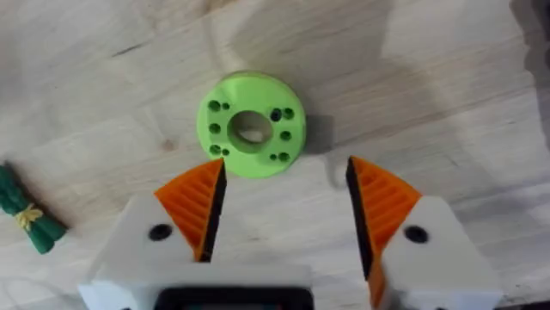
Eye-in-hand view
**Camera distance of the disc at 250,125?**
roughly 0.270 meters

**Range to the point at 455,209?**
roughly 0.294 meters

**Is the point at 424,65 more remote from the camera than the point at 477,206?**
no

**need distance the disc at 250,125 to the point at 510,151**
roughly 0.221 meters

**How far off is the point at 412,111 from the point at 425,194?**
roughly 0.084 meters

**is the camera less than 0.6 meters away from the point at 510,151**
yes

